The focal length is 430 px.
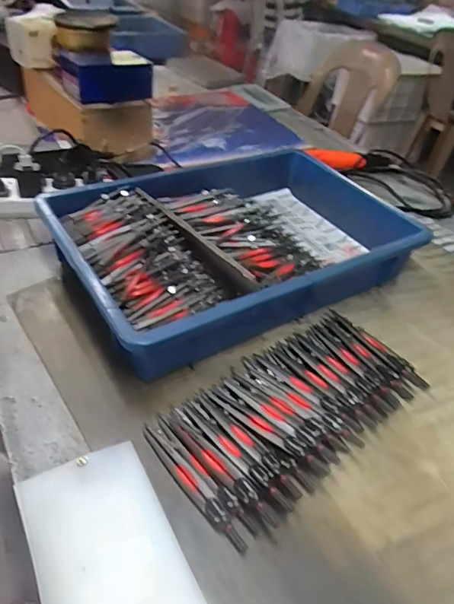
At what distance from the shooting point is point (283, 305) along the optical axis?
0.456 meters

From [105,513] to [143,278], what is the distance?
0.794ft

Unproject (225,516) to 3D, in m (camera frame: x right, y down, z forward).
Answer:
(-0.001, 0.164, 0.331)

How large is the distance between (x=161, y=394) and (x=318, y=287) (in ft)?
0.661

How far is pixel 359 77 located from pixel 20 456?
1.375 metres

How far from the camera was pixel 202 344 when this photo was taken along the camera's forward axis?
424mm

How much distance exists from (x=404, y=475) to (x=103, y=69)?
714mm

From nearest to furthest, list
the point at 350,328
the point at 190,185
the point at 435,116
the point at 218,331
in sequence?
the point at 218,331
the point at 350,328
the point at 190,185
the point at 435,116

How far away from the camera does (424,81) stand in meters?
2.018

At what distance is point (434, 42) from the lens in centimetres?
192.7

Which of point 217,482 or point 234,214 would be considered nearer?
point 217,482

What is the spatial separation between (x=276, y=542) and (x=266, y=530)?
0.011 m

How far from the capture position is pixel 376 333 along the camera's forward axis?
20.84 inches

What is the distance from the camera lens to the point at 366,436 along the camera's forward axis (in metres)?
0.405

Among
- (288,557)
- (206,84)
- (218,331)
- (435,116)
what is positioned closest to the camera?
(288,557)

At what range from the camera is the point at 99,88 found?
2.436 feet

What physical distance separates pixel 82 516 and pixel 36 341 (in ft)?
0.672

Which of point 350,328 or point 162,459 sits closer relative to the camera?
point 162,459

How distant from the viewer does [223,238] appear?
0.537 meters

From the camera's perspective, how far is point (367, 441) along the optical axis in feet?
1.318

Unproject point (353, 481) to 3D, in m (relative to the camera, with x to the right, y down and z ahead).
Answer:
(0.109, 0.154, 0.372)

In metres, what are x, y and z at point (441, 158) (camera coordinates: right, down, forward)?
(1.015, -0.679, 2.055)

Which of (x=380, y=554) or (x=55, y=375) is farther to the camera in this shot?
(x=55, y=375)
